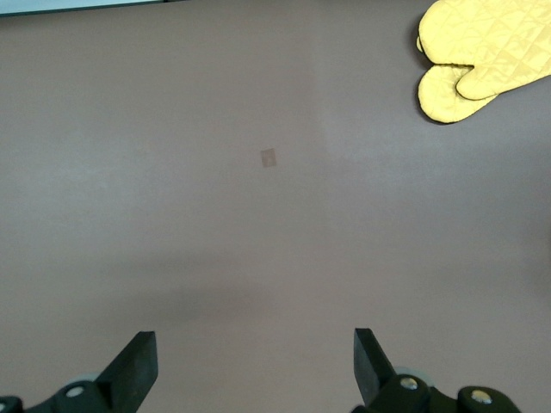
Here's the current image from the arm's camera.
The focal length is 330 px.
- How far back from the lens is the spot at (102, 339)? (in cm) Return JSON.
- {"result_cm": 59.6}
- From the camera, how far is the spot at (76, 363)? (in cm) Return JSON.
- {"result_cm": 60.0}
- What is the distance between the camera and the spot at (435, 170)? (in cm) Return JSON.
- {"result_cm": 56.2}
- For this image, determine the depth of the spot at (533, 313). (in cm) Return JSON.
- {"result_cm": 56.4}
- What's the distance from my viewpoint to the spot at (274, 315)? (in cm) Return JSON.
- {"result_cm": 58.0}
